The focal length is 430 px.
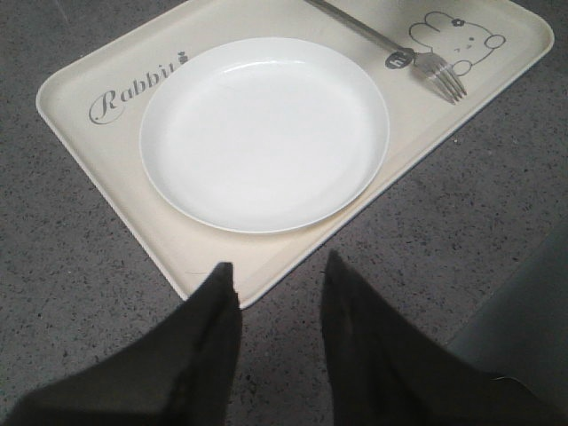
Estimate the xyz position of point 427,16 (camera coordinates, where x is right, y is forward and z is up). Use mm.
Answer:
(131, 404, 163)

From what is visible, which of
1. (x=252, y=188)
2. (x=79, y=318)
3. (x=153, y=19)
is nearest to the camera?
(x=79, y=318)

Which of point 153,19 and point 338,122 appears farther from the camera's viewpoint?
point 153,19

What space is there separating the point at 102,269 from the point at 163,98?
0.140m

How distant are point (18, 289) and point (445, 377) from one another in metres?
0.298

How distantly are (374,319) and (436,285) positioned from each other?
0.206 meters

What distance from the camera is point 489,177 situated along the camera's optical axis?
0.314m

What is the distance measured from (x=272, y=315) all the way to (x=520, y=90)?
26.8 centimetres

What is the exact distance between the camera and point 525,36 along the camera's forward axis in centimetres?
38.3

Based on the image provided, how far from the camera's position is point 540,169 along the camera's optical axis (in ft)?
1.036

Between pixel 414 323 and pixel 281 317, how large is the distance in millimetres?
80

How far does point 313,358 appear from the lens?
0.255m

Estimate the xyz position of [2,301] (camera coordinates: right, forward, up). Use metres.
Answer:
(-0.183, 0.284, -0.070)

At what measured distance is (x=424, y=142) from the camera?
1.086 ft

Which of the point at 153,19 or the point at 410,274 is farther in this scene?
the point at 153,19

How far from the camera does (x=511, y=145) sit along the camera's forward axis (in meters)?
0.327

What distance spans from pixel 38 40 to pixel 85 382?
0.443m

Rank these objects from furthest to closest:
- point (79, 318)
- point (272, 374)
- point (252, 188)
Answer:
point (252, 188)
point (79, 318)
point (272, 374)

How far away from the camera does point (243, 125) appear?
34.6cm

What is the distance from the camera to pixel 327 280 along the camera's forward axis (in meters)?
0.122

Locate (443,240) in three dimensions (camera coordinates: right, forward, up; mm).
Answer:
(105, 290, -32)

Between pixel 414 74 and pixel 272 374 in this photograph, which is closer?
pixel 272 374

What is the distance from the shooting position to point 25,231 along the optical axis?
31.0 centimetres
